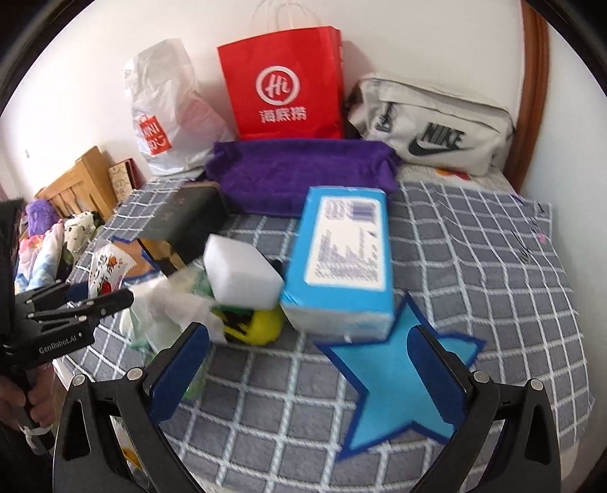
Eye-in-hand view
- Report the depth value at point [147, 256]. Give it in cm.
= 30.7
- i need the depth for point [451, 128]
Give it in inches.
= 13.0
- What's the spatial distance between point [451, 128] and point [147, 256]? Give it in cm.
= 57.9
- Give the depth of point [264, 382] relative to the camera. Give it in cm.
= 18.5
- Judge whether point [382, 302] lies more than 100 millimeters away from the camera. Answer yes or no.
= yes
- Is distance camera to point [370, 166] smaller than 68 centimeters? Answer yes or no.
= yes
